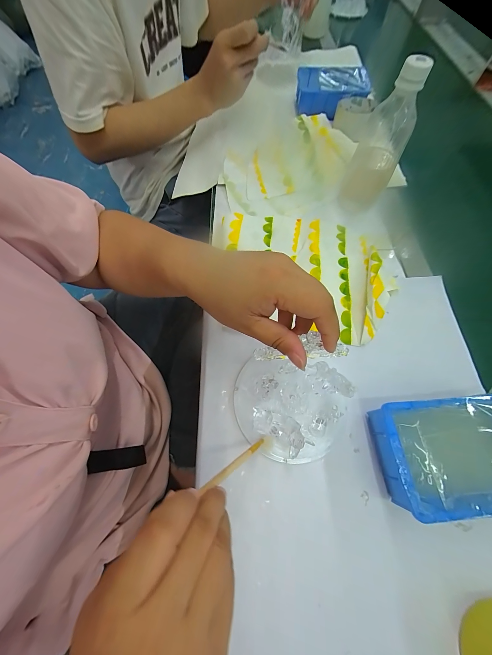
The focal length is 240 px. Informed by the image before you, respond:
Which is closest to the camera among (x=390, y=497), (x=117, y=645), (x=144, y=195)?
(x=117, y=645)

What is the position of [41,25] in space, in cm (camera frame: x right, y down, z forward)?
(-29.3, -43.2, 33.8)

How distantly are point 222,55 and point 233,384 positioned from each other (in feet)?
1.734

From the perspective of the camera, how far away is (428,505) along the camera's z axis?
198 millimetres

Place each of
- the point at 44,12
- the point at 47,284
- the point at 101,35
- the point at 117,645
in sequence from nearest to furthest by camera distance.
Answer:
the point at 117,645, the point at 47,284, the point at 44,12, the point at 101,35

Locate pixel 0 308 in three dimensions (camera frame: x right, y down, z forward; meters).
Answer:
(-0.174, -0.014, 0.167)

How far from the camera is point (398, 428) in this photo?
22.4 cm

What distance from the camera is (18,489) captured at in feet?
0.516

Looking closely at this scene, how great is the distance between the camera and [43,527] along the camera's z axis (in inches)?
6.41

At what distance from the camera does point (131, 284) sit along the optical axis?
0.268 metres

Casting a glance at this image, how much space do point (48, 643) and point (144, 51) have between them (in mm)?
887

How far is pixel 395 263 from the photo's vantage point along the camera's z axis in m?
0.350

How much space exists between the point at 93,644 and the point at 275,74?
0.910 m

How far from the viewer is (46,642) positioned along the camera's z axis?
270mm

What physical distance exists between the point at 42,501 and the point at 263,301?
0.675 ft

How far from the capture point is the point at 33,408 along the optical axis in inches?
6.75

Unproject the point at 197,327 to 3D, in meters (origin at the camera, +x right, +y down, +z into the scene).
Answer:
(-0.088, 0.001, 0.427)

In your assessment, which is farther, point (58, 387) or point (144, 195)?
point (144, 195)

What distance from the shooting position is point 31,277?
0.200m

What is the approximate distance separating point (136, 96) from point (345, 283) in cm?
53.2

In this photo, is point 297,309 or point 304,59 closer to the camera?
point 297,309

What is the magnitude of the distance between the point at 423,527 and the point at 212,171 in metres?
0.728

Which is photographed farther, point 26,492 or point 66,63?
point 66,63
